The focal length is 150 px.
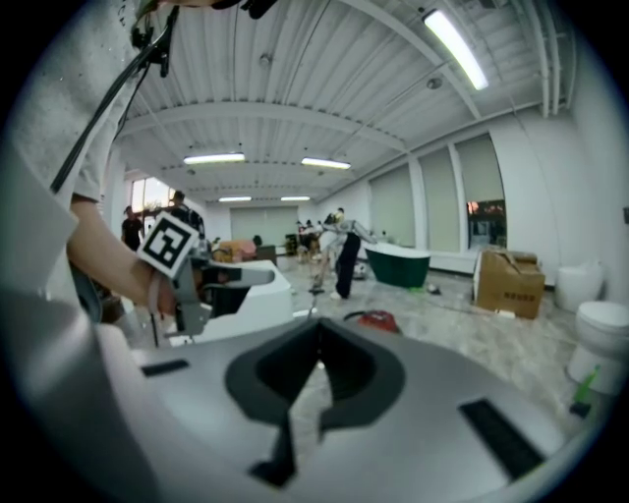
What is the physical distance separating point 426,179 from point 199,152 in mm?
4929

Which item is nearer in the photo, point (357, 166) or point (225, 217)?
point (357, 166)

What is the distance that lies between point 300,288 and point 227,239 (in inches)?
187.76

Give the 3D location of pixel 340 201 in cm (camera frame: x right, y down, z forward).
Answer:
(86.8, -177.2, 566.2)

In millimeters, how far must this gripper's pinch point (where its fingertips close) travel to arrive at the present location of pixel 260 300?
928

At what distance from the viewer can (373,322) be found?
70.7 centimetres

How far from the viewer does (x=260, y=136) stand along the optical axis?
92.17 inches

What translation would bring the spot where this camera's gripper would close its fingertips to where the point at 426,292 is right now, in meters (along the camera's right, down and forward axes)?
(1.523, 0.591, 1.665)

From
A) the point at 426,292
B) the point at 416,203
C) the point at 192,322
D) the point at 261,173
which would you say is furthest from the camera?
the point at 261,173

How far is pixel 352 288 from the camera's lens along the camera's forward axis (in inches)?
91.48

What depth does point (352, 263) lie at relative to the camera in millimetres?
1871

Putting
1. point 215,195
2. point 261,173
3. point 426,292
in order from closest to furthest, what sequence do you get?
point 426,292 < point 261,173 < point 215,195

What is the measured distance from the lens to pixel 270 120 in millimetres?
1970

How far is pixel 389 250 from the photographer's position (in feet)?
8.413

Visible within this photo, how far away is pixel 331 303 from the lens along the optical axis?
1.871 metres

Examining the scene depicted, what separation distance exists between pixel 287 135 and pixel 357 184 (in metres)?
2.892

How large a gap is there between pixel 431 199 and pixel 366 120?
2056mm

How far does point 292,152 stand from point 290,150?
8.7 cm

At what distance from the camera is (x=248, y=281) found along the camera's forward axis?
199 millimetres

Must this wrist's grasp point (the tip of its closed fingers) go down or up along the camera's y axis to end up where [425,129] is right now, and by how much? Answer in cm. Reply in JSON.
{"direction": "up", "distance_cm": 233.7}

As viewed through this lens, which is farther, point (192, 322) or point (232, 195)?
point (232, 195)

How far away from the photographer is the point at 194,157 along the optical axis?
1987 millimetres

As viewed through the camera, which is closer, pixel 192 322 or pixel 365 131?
pixel 192 322

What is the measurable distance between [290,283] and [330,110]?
124.24 inches

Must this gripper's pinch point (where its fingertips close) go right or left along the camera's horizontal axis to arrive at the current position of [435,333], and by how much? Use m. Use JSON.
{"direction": "right", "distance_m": 1.018}

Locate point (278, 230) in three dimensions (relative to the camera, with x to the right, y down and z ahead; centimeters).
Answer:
(-166.7, -68.5, 603.4)

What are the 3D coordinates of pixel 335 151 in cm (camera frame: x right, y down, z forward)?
(37.4, -208.7, 291.3)
